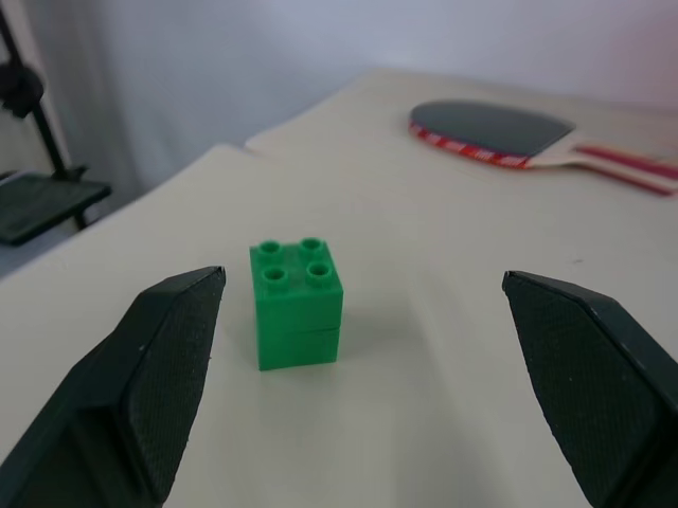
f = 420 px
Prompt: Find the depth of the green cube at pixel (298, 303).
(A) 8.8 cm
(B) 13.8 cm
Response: B

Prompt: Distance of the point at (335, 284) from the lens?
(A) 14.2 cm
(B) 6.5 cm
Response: A

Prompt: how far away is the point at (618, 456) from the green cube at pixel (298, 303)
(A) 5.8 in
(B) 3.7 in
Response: B

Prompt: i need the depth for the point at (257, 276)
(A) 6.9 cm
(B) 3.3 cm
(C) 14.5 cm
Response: C

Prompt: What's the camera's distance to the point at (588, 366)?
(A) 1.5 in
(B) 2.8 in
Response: B

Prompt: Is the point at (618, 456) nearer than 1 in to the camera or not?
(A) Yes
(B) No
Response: B

